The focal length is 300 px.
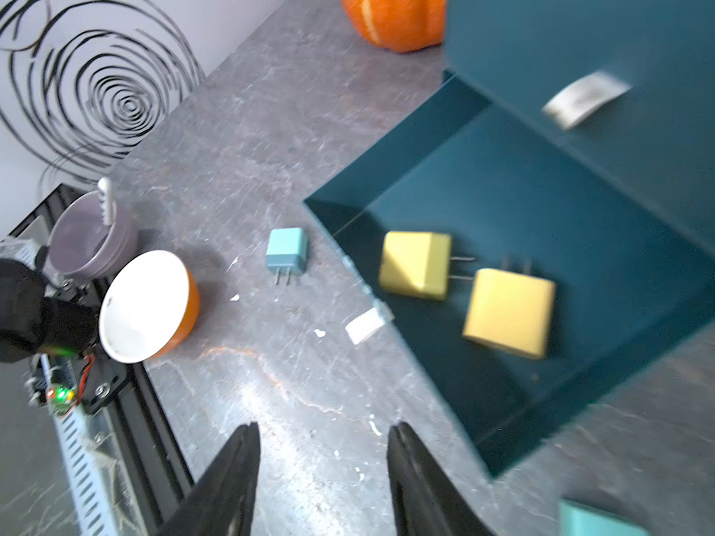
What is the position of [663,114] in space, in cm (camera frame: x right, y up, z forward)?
(10.9, 5.2, 12.3)

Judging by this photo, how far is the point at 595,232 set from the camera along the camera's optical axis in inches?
8.70

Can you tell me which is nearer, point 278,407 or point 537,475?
point 537,475

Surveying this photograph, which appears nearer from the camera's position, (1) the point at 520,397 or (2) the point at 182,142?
(1) the point at 520,397

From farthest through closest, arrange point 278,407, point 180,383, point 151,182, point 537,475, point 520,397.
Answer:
point 151,182, point 180,383, point 278,407, point 537,475, point 520,397

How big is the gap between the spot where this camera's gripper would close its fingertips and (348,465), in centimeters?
21.1

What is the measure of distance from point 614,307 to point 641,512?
0.143 metres

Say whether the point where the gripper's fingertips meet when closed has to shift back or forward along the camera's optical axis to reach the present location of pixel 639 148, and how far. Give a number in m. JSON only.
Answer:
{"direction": "forward", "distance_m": 0.041}

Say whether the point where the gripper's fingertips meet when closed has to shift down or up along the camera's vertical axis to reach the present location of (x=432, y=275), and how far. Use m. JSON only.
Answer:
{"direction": "up", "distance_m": 0.045}

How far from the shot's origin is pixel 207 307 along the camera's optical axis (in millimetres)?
352

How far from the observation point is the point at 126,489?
0.292 meters

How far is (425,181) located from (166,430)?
1.181ft

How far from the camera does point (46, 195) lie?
0.486 meters

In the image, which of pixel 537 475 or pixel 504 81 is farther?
pixel 537 475

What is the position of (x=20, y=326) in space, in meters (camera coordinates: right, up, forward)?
(-0.354, -0.058, 0.273)

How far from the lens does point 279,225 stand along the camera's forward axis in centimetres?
37.1

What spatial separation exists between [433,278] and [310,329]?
160mm

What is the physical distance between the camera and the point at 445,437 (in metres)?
0.267

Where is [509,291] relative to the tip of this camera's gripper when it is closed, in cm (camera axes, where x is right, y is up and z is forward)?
(10.3, 3.7, 10.2)

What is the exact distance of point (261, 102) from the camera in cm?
45.7

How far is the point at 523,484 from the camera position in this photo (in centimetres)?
24.9

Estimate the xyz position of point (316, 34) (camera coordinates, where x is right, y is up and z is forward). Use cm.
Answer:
(-6.9, 35.5, 48.2)

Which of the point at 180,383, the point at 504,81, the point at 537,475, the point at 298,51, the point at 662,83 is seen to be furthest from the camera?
the point at 298,51

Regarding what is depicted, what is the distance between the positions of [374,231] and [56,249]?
427 mm

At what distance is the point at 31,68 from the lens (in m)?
0.390

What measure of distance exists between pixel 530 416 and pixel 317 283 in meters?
0.217

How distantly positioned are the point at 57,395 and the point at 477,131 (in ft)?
1.734
